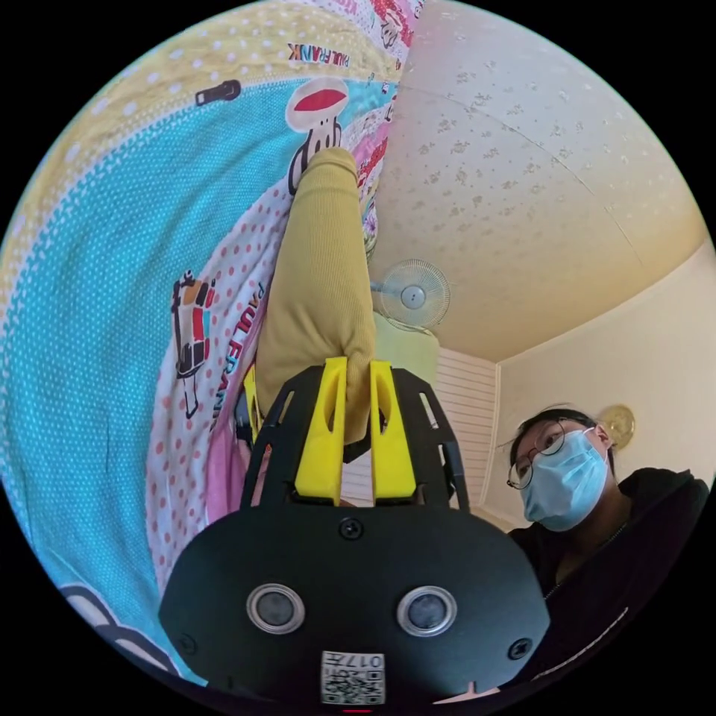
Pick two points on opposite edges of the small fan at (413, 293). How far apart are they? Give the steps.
True span ≈ 41.3 cm
Edge pixels: (398, 263), (430, 327)
Apparent span = √((430 - 398)² + (327 - 263)²) = 72 px
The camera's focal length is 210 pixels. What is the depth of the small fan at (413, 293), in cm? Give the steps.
Depth = focal length · true span / apparent span = 210 · 41.3 / 72 = 120.5 cm
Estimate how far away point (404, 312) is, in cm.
119.1
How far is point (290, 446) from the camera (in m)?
0.074
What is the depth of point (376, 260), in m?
1.461
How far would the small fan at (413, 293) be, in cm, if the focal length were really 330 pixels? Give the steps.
Depth = focal length · true span / apparent span = 330 · 41.3 / 72 = 189.3 cm
